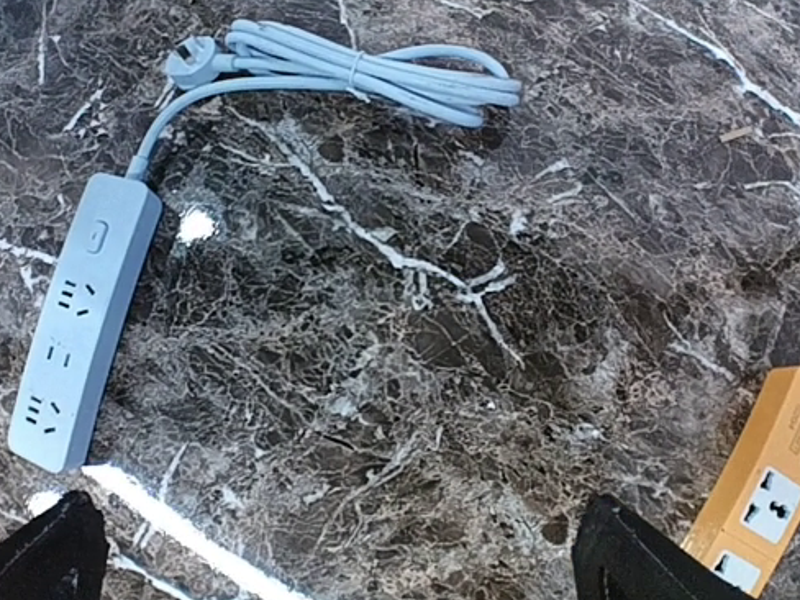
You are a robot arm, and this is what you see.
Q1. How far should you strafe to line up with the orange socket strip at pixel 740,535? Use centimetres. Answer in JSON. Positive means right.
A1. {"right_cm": 20.8}

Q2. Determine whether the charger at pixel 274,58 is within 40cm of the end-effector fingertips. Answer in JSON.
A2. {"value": true}

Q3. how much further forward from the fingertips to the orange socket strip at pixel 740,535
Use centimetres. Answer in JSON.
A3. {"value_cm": 6.8}

